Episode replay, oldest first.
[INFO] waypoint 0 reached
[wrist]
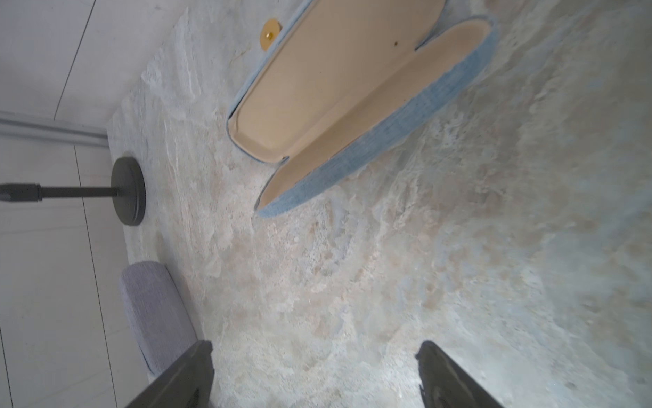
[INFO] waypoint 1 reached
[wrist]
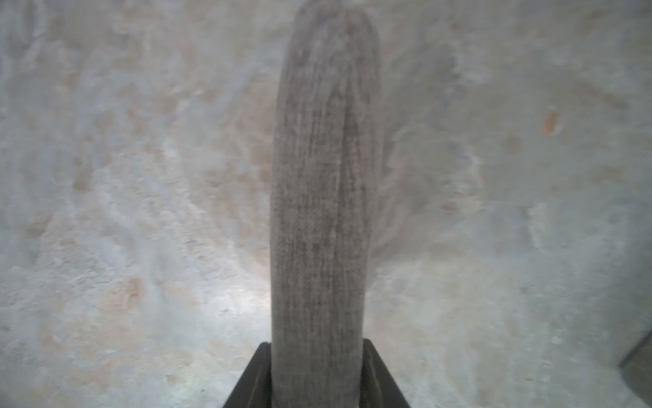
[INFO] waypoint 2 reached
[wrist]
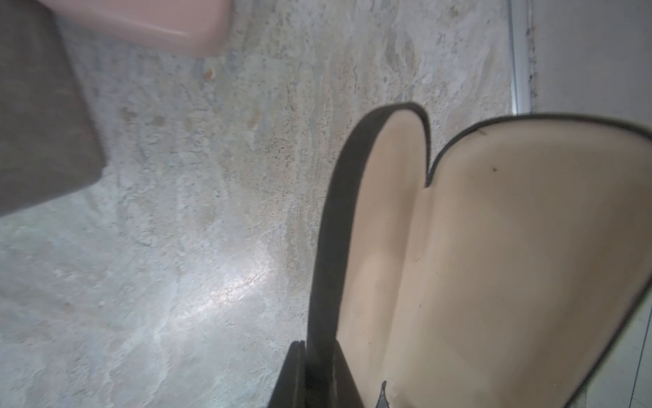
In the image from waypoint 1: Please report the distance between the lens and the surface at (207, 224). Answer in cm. I'd estimate 12.2 cm.
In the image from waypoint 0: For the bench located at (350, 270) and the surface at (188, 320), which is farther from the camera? The more distant is the surface at (188, 320).
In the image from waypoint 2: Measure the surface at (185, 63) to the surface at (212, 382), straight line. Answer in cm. I'd say 19.9 cm.
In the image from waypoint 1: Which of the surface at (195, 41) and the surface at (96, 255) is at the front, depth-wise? I'd say the surface at (195, 41).
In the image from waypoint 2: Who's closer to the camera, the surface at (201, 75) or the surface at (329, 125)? The surface at (201, 75) is the nearer one.
